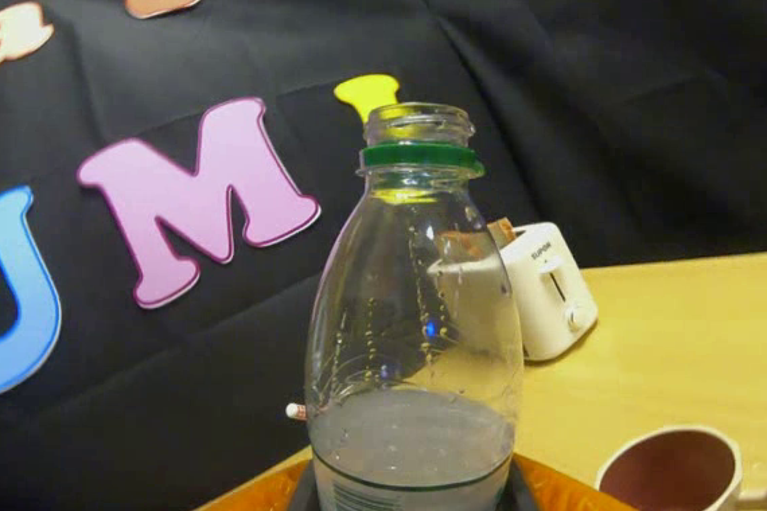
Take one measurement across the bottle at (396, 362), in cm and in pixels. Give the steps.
Physical span: about 5.5 cm
Opposite edges: (307, 353), (519, 376)
Span in the image = sqrt((519 - 307)^2 + (376 - 353)^2) = 213 px
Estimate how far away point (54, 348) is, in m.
0.464
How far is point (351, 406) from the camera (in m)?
0.104
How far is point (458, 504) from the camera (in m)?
0.103
